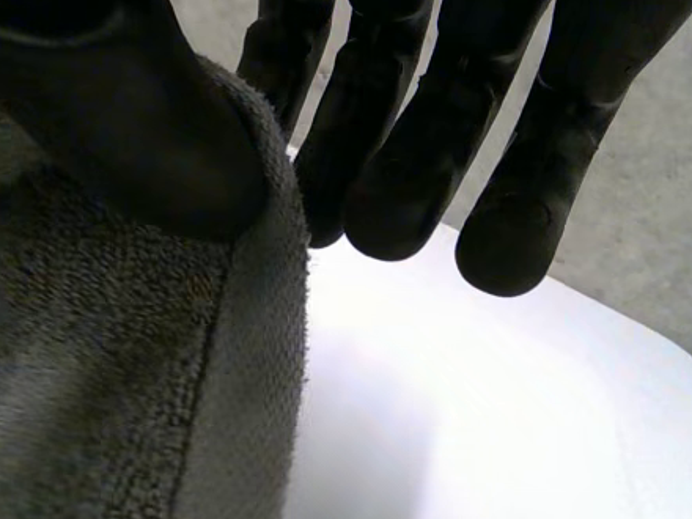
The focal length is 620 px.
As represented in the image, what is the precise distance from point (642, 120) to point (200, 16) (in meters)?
0.417

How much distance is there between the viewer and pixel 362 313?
0.375 meters

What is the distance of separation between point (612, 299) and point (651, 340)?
5.5 cm

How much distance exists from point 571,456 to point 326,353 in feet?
0.450

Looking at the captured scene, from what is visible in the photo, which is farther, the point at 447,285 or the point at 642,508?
the point at 447,285

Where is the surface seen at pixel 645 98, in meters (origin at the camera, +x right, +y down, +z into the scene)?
(0.253, -0.136, 0.547)

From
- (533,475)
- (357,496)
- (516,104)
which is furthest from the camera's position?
(516,104)

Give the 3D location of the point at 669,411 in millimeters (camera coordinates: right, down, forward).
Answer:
(224, 106, 436)

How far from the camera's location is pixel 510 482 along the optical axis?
0.911 ft

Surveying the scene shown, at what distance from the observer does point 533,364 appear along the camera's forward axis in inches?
15.89

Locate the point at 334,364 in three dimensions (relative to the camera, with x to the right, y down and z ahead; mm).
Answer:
(-6, 53, 310)

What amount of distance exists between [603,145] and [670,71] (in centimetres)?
7.5

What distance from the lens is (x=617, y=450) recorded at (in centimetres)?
34.9

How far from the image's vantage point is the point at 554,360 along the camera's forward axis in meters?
0.424

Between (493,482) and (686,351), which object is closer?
(493,482)

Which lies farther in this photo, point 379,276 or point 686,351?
point 686,351

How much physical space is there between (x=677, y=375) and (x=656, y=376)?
40 millimetres

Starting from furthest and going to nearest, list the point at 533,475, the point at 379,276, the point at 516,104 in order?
the point at 516,104 > the point at 379,276 > the point at 533,475

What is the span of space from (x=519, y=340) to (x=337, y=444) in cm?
21.8

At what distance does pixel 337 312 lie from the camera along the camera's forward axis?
1.201ft

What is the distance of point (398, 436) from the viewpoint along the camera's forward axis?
0.899ft

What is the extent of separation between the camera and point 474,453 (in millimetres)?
285

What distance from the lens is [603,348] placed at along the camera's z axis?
48.6cm
